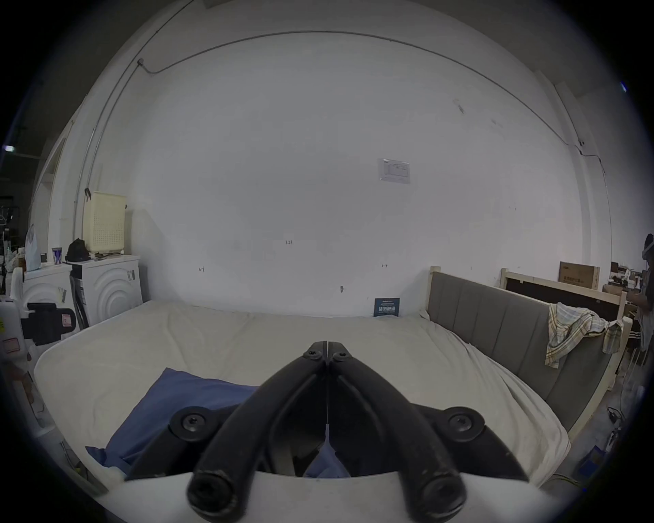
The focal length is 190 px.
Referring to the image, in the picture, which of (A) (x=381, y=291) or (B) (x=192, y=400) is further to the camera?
(A) (x=381, y=291)

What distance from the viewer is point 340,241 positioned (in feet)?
3.920

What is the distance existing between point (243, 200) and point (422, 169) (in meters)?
1.246

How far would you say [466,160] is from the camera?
1162 mm

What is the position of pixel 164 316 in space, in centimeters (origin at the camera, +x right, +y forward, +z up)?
(-96.9, 86.1, -32.5)

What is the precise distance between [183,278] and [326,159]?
1.325 metres

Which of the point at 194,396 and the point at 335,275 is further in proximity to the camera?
the point at 335,275

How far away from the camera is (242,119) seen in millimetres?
1086

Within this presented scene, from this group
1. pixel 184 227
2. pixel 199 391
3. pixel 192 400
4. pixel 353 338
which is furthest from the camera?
pixel 184 227

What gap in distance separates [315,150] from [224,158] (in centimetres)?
64.6

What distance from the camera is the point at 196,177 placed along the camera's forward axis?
1.123m

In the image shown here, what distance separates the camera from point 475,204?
1196 millimetres

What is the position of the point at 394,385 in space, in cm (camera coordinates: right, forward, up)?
(22.1, 52.8, -40.5)

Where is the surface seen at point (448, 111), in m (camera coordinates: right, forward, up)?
(1.053, 1.114, 1.300)

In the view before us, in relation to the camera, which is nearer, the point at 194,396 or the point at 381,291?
the point at 194,396

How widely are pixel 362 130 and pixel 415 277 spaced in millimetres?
1080

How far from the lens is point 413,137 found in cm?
114.0

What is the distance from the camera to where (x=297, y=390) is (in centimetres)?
6.7

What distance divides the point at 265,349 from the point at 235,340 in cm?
15.9

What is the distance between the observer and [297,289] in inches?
47.66

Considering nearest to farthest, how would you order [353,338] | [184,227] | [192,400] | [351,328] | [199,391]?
1. [192,400]
2. [199,391]
3. [353,338]
4. [351,328]
5. [184,227]

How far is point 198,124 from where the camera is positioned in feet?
3.508

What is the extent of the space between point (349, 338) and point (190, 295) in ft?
3.835
